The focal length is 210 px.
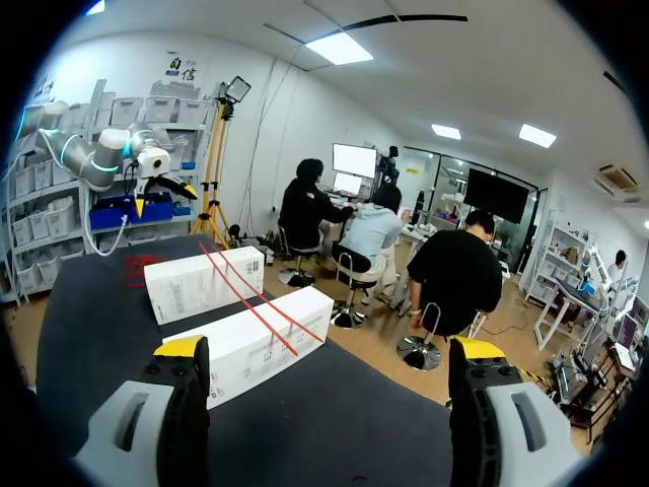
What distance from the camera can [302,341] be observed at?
33.2 centimetres

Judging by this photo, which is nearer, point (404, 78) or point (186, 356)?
point (186, 356)

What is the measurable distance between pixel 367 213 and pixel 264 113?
6.762 ft

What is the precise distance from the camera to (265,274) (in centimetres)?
211.1

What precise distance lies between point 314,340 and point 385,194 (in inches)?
52.26

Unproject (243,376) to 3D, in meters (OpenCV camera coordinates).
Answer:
(-0.122, 0.182, 0.245)

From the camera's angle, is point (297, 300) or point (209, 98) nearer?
point (297, 300)

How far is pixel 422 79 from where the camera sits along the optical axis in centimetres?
195.8

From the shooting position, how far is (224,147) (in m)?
2.054

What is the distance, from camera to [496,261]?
33.58 inches

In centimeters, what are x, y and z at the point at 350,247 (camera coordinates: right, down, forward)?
(13.4, -0.6, 140.0)

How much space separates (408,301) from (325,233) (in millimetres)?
1127

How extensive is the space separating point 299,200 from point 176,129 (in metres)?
1.332

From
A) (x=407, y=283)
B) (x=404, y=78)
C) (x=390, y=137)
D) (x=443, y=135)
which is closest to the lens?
(x=407, y=283)

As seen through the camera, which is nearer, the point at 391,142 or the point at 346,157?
the point at 346,157

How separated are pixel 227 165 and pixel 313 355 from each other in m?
2.486

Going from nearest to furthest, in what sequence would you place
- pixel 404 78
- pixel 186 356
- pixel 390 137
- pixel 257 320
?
pixel 186 356, pixel 257 320, pixel 404 78, pixel 390 137

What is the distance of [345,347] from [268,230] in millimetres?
2181

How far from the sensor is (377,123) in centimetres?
419.2

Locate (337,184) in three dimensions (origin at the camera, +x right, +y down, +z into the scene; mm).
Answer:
(91, -806, 2622)

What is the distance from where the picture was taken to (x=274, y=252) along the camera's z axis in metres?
2.525

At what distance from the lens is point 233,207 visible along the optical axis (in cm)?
248.2

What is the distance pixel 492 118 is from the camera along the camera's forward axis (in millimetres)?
2081
